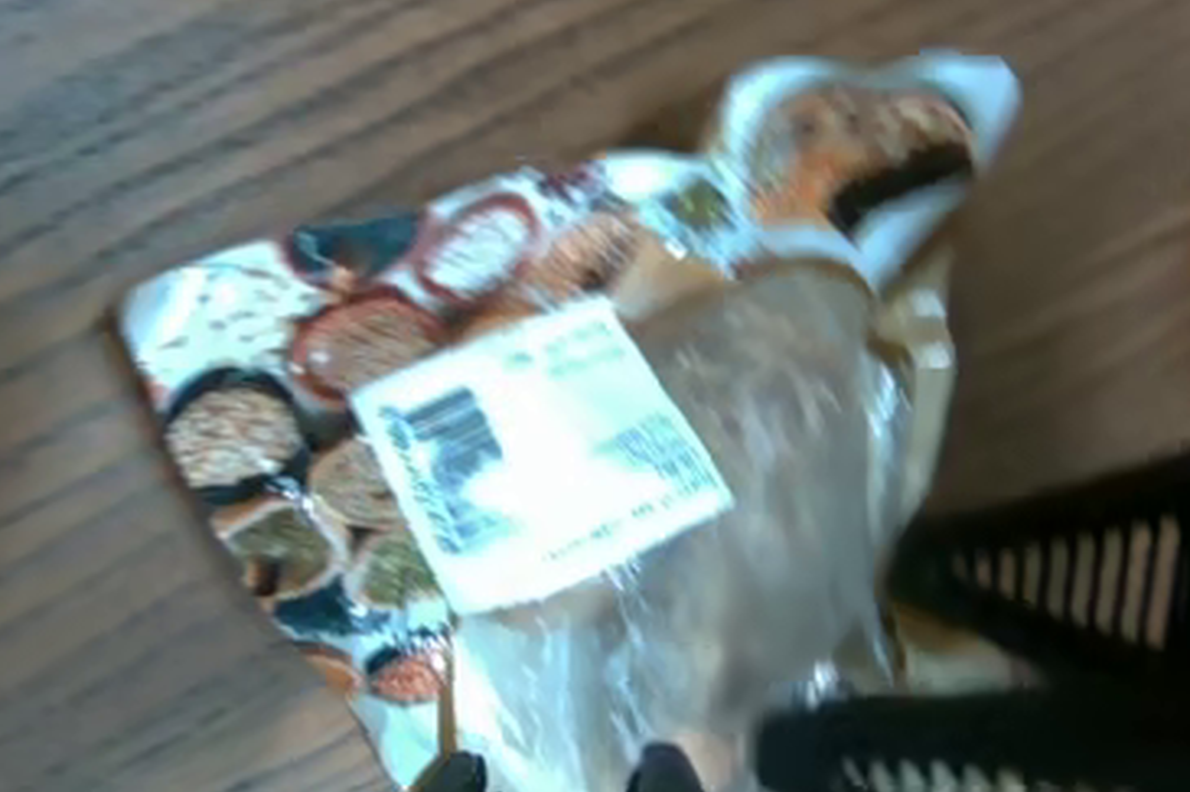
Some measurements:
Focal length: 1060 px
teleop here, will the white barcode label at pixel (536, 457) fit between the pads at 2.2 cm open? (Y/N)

N.

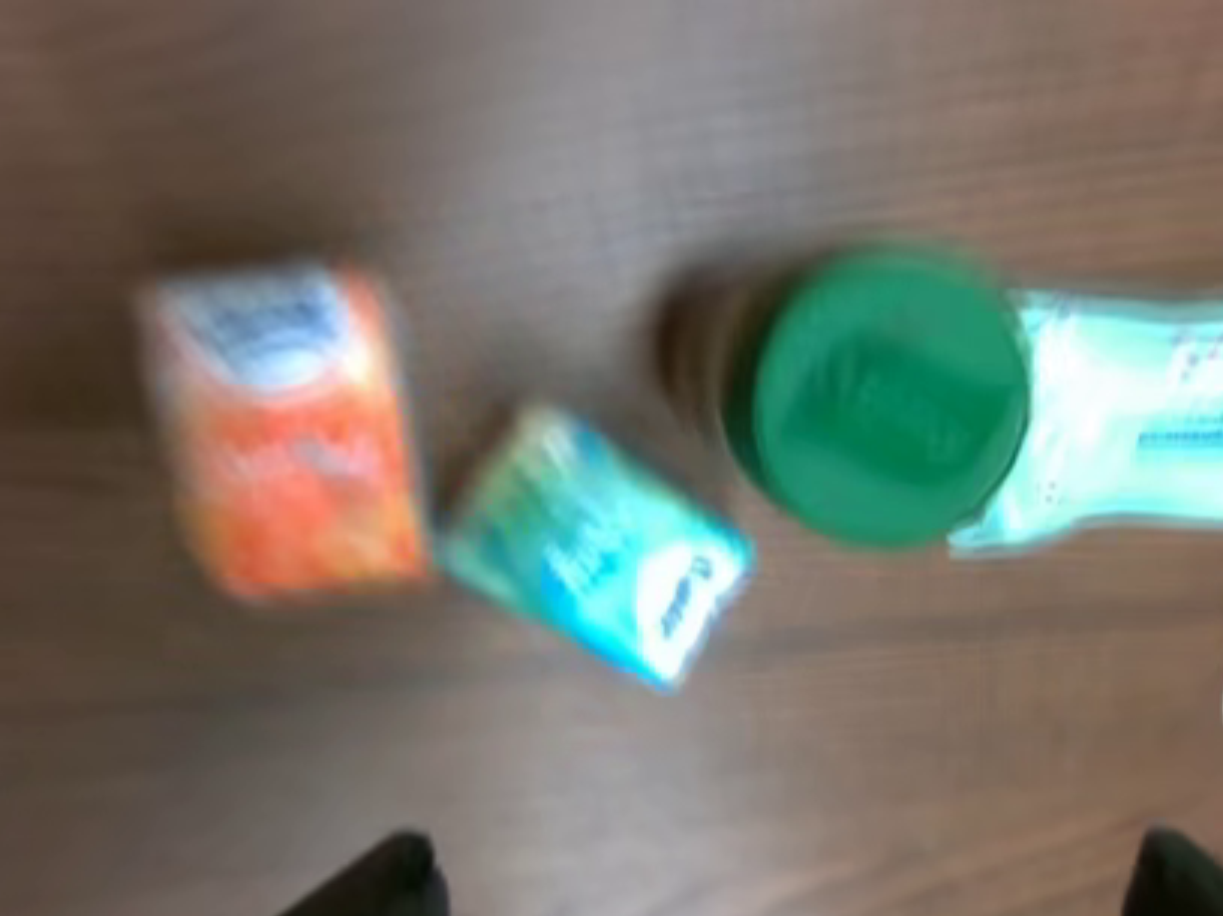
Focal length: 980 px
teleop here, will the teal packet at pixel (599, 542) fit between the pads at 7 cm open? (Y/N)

Y.

